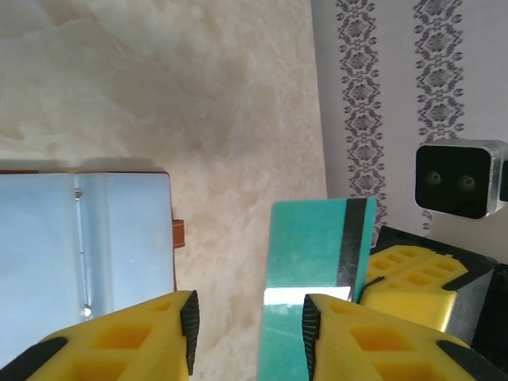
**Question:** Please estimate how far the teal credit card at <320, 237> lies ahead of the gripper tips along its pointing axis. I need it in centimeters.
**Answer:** 3.3 cm.

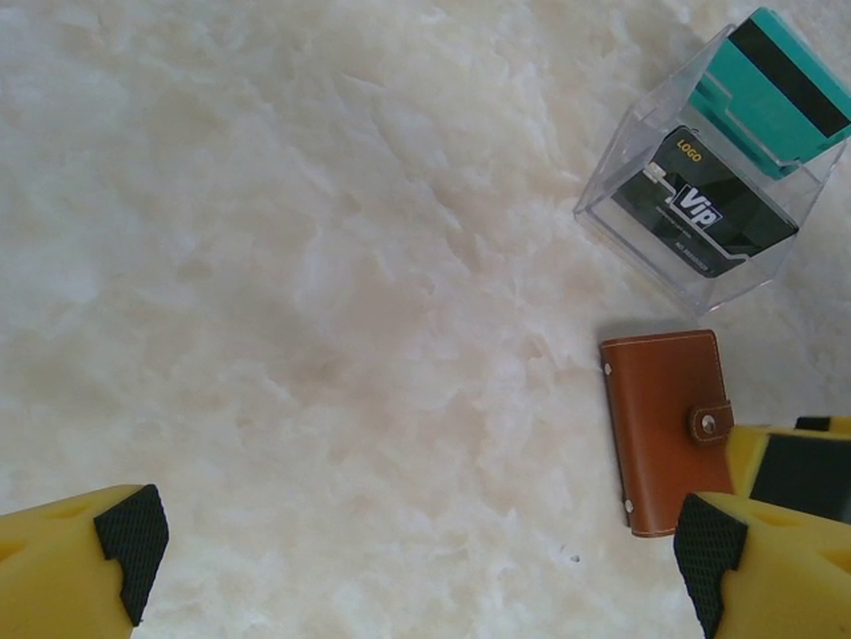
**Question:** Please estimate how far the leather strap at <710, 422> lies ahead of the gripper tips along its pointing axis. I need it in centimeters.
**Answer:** 16.4 cm.

